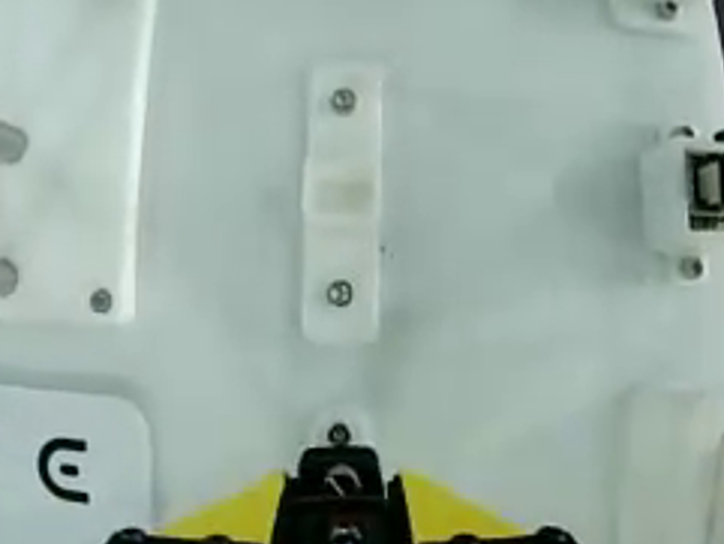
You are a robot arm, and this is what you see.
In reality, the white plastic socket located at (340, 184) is 0.6 inches wide.
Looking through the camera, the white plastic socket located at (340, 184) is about 5.1 inches away.
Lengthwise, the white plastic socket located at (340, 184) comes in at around 2.3 inches.
